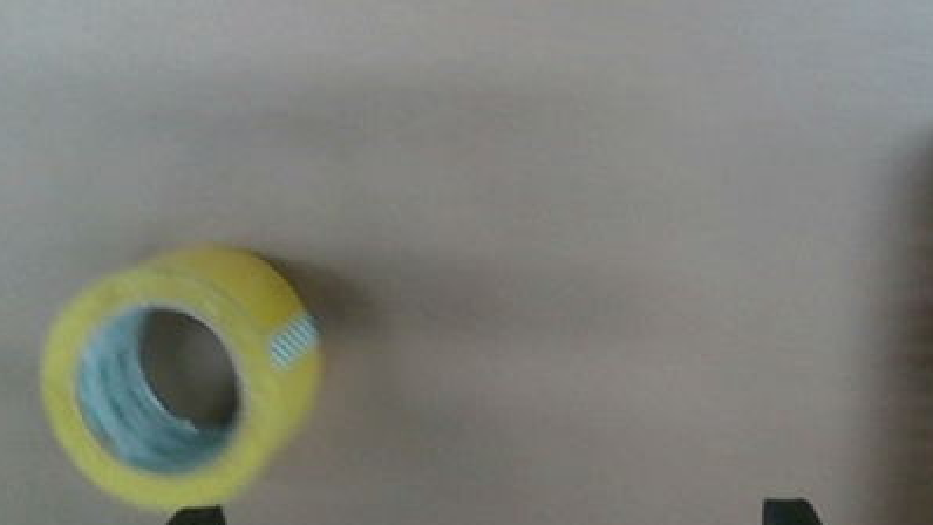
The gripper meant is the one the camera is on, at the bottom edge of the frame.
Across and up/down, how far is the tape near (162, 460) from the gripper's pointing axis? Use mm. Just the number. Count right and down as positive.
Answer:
[-163, 89]
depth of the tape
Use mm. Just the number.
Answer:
403
